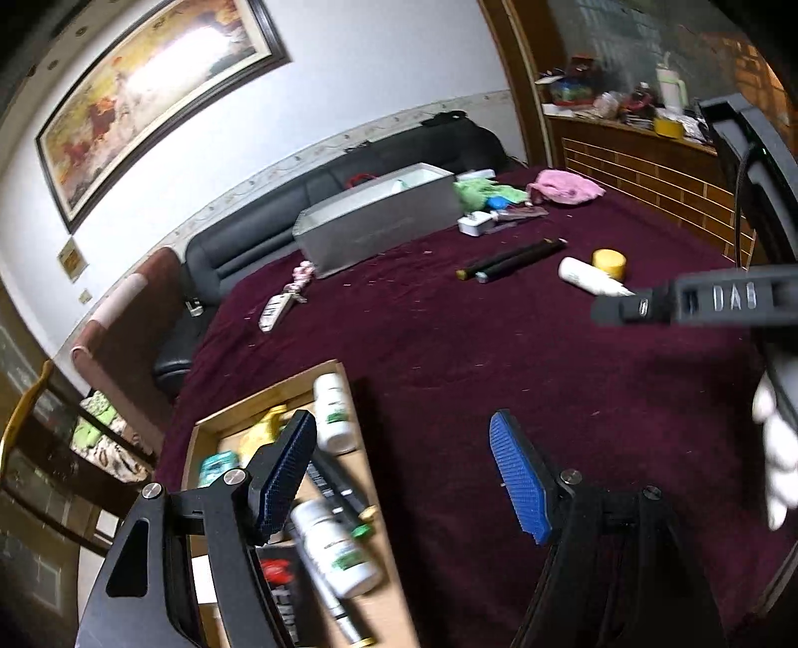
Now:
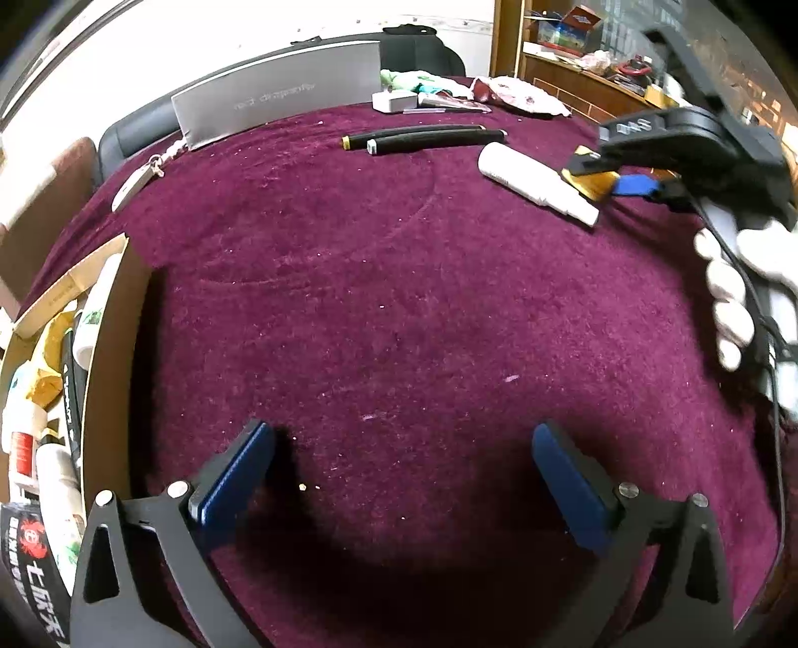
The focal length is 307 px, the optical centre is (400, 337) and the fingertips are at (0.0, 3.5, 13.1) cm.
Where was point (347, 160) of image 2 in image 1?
[467, 289]
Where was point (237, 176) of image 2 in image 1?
[391, 306]
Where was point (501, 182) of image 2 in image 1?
[572, 282]
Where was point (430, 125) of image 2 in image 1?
[513, 248]
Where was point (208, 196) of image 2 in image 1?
[373, 323]
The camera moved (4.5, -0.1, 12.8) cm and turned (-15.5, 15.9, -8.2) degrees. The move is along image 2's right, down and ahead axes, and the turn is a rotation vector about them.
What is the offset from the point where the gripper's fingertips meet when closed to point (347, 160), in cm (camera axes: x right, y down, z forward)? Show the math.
Same point in image 1: (467, 289)
Lens distortion: too large to triangulate
Depth: about 23.2 cm
Right of the camera: about -4.5 cm
Down from the camera: about -15.3 cm
From the fingertips = (right, down, depth) - fingertips = (-4.5, -15.3, 23.2) - (0.0, 3.5, 13.1) = (-4.5, -18.8, 10.1) cm
Between the fingers? no
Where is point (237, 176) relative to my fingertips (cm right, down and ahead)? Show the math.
Same point in image 1: (391, 306)
Lens distortion: too large to triangulate
Depth: about 23.3 cm
Right of the camera: about -15.5 cm
Down from the camera: about -15.4 cm
From the fingertips = (right, down, depth) - fingertips = (-15.5, -15.4, 23.3) - (0.0, 3.5, 13.1) = (-15.5, -18.9, 10.2) cm
Between the fingers? no
